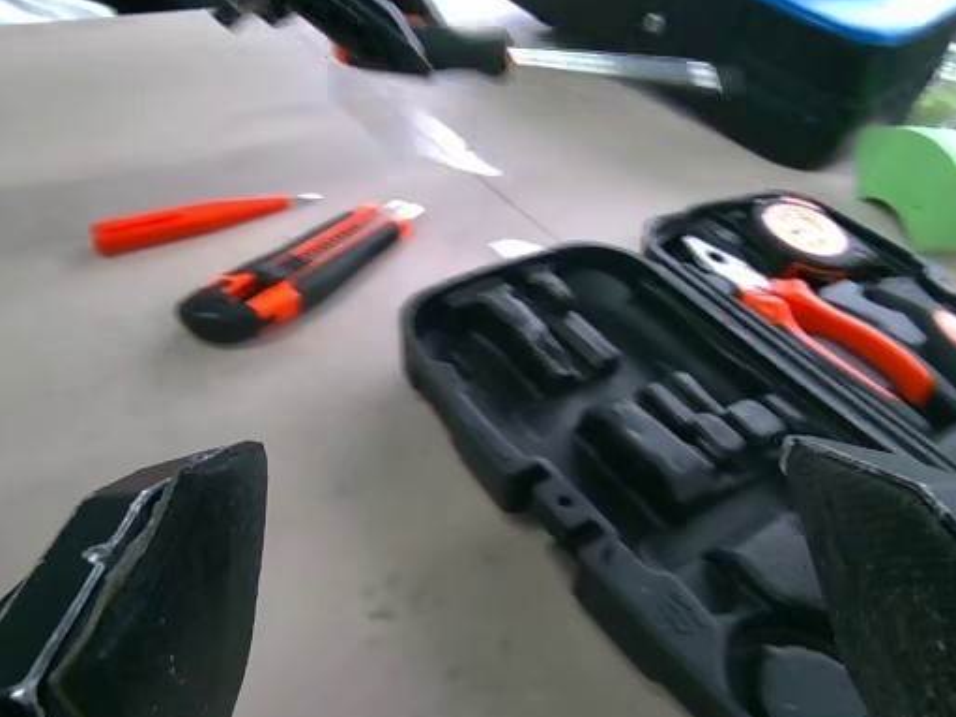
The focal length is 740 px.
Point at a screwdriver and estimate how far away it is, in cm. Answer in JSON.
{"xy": [167, 225], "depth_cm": 37.0}
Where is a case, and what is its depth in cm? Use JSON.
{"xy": [610, 394], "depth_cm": 31.2}
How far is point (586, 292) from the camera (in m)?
0.352
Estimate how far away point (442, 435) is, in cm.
30.3
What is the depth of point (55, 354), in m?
0.314
